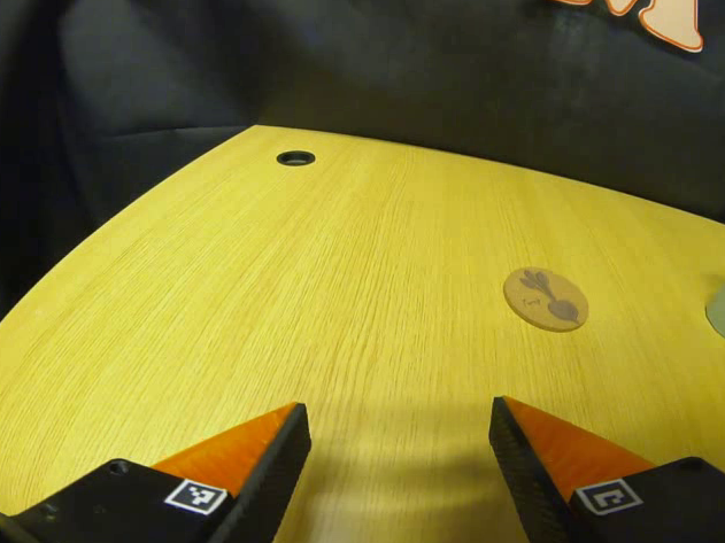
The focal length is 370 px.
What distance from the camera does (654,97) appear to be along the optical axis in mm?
385

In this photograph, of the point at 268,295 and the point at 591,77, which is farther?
the point at 591,77

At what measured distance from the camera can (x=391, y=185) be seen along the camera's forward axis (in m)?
0.423

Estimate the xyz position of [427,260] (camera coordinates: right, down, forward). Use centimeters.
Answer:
(5.5, -1.1, 30.9)

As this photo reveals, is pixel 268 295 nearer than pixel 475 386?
No

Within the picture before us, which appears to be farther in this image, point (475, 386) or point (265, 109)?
point (265, 109)

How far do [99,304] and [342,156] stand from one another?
371mm

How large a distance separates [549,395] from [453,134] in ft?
1.503

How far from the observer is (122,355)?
20.0 centimetres

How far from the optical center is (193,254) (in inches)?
11.36

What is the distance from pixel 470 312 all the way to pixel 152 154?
578 millimetres

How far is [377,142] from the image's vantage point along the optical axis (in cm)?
54.0

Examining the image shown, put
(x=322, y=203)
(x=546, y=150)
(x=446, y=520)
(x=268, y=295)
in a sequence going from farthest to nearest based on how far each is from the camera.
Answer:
(x=546, y=150), (x=322, y=203), (x=268, y=295), (x=446, y=520)

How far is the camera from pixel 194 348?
0.705 feet

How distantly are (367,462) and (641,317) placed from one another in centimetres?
28.8

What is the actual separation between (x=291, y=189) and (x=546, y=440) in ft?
1.189

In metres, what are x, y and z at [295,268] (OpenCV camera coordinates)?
(-0.053, -0.003, 0.286)

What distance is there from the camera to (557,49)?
15.14 inches

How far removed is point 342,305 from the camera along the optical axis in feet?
0.843

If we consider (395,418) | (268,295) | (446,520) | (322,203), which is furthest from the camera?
(322,203)

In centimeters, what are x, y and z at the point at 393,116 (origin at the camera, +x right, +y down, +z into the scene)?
(4.2, -26.8, 51.5)

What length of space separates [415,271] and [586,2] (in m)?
0.511

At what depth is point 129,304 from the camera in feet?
0.771
